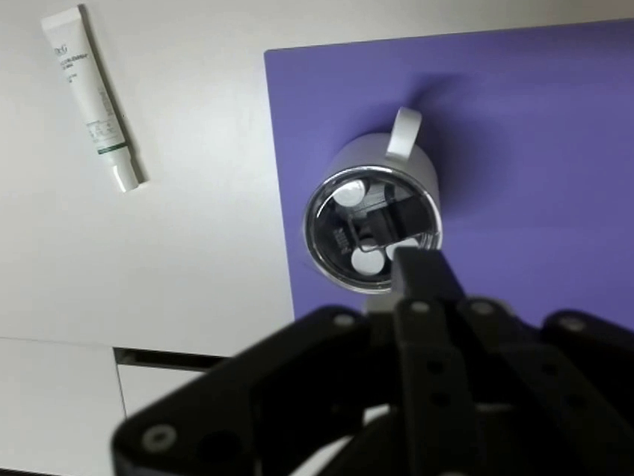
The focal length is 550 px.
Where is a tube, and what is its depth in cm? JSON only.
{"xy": [61, 25], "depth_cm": 41.4}
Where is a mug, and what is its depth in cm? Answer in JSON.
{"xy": [374, 214], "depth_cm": 33.6}
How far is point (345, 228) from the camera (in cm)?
34.6
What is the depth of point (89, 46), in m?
0.418
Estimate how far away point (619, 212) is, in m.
0.401
